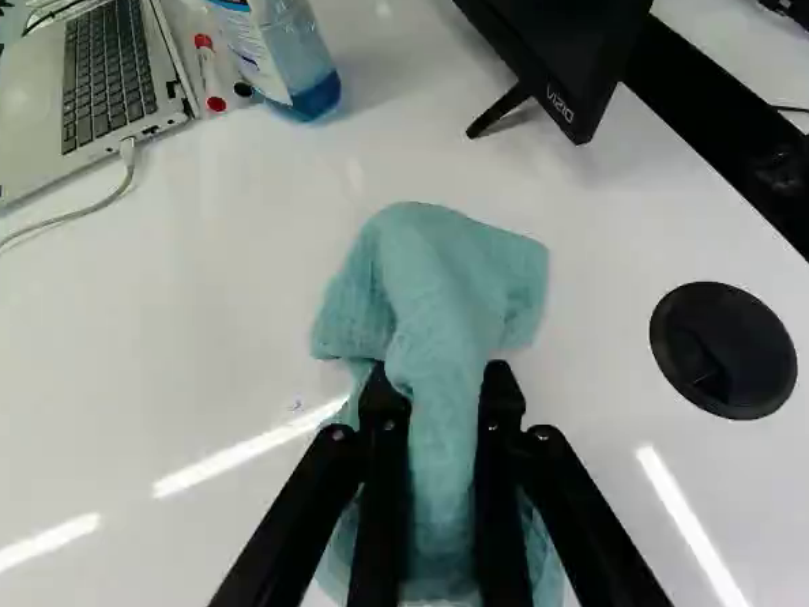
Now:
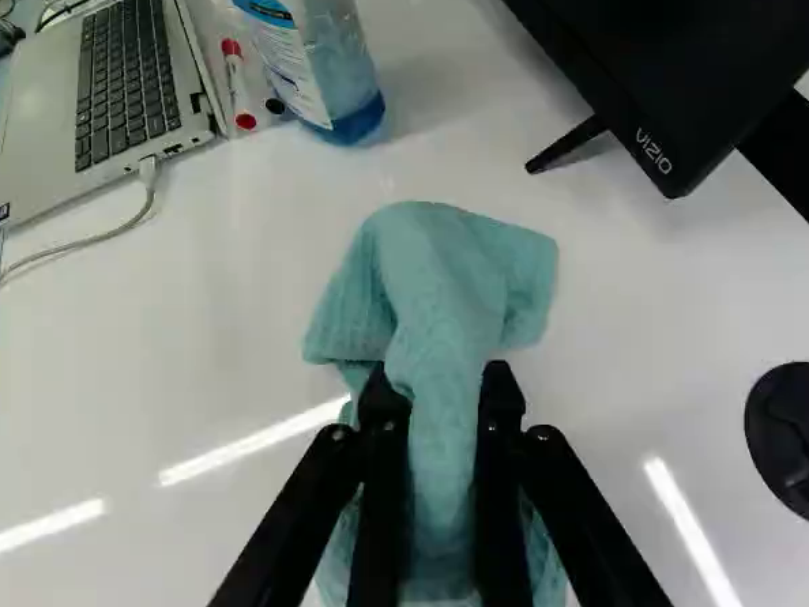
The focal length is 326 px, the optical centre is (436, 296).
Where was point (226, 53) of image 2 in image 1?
[198, 46]
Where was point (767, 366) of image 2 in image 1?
[670, 286]
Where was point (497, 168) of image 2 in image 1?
[441, 134]
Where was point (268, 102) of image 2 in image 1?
[237, 87]
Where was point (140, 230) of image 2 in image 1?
[121, 207]
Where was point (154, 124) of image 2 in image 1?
[133, 109]
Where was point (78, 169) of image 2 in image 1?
[64, 152]
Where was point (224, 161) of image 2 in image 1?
[197, 139]
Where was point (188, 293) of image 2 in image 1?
[165, 252]
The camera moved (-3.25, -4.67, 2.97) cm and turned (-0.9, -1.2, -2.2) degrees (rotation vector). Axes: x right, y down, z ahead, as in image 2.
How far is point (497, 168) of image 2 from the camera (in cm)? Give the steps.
Match in image 1: (441, 134)
Lens distortion: small
Corrected for the turn = (441, 134) rotated by (0.9, 1.2, 2.2) degrees = (454, 128)
Shift in x = 454 - 497 = -43 px
Pixels from centre = 454 - 436 = 18 px
Depth = (focal length * move right - pixels from centre * move ahead) / shift = (326 * (-3.25) - 18 * 2.97) / (-43) = (-1059.5 - 53.46) / (-43) = -1112.96 / (-43) = 25.9 cm
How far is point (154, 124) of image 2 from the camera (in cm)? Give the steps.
Match in image 1: (133, 109)
Lens distortion: too large to triangulate
Depth ~ 28.9 cm
